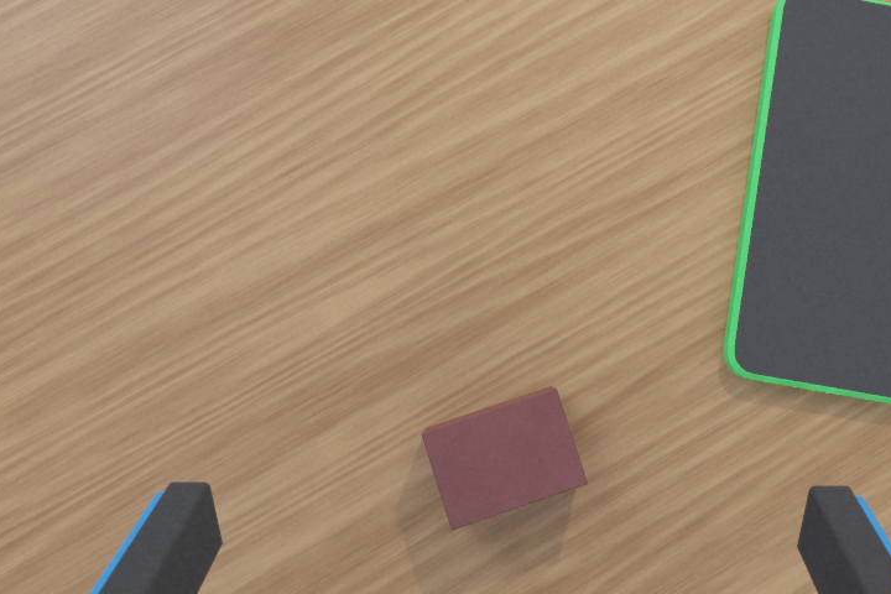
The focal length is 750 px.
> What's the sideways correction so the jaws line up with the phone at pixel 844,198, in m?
Close to 0.123 metres to the right.
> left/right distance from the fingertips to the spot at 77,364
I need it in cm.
15.9 centimetres to the left or so.
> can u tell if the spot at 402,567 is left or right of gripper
My answer: left.
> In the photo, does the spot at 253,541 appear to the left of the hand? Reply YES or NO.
YES
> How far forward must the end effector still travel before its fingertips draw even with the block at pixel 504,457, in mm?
The block at pixel 504,457 is 97 millimetres ahead.
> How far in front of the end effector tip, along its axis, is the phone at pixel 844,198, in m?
0.162 metres along the approach axis.
